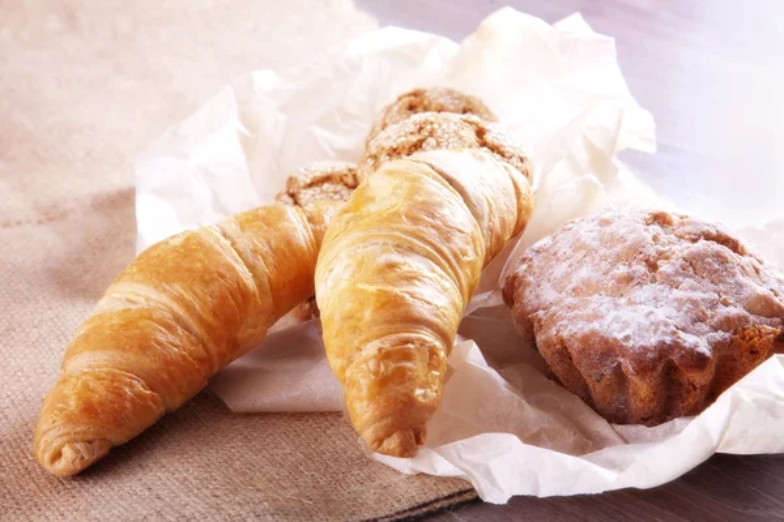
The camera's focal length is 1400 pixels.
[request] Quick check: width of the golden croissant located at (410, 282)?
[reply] 5.5 centimeters
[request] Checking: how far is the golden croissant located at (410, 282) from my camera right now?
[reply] 48.6 centimeters
